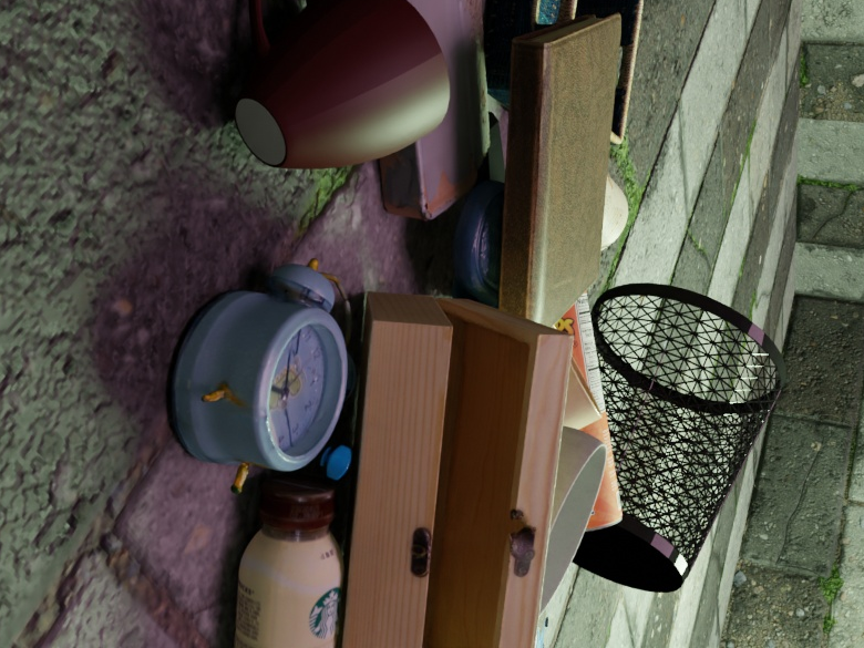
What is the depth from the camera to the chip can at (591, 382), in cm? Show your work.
Edges: (572, 306), (605, 527)
Actual size parallel to the image plane ≈ 19.5 cm
Size in the image = √((605 − 572)² + (527 − 306)²) = 223 px
Focal length ≈ 1020 px
Depth = focal length × actual size / size in the image = 1020 × 19.5 / 223 = 89.2 cm
